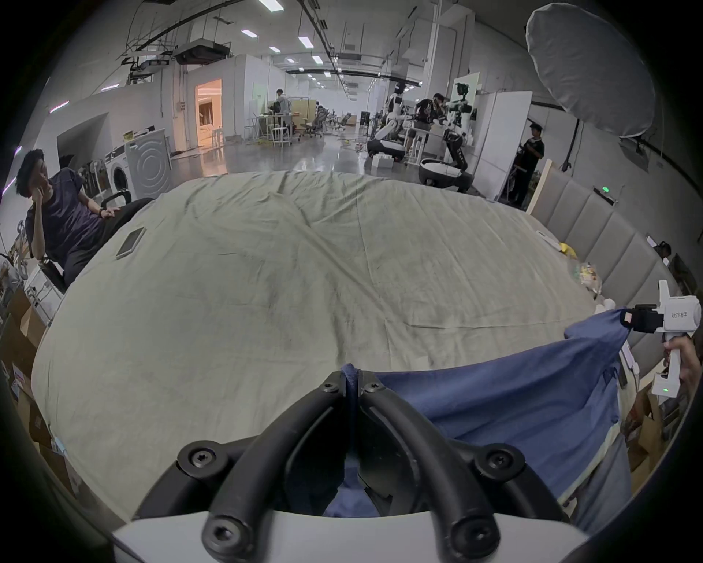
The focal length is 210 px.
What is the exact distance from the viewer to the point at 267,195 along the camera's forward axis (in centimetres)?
59.6

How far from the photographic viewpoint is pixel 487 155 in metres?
2.367

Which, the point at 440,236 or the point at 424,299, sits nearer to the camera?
the point at 424,299

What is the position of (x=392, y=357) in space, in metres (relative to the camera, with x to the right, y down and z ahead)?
(0.054, 0.100, 0.262)

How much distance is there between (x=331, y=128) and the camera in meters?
5.229

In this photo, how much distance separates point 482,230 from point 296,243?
594mm

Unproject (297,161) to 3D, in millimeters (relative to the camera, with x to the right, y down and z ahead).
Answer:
(-908, -2034, 3073)

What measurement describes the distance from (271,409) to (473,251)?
557 millimetres

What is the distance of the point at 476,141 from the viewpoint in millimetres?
2600

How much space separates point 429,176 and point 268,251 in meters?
2.606

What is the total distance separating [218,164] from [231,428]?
4512 mm

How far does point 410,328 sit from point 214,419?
290 mm

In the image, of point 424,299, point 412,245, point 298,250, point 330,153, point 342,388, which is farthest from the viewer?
point 330,153

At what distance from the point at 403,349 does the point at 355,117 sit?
7148 millimetres

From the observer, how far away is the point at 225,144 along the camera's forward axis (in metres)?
4.486

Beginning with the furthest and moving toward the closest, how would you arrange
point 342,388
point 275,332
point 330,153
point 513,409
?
point 330,153 > point 275,332 > point 513,409 > point 342,388

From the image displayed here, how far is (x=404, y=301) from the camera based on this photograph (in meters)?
0.338

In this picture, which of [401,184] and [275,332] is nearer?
[275,332]

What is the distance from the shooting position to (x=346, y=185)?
71.3 centimetres

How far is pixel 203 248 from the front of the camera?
1.255ft

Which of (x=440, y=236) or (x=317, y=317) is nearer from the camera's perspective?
(x=317, y=317)

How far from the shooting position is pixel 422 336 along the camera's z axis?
0.292 m

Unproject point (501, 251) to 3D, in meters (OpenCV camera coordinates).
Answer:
(0.451, -0.092, 0.520)
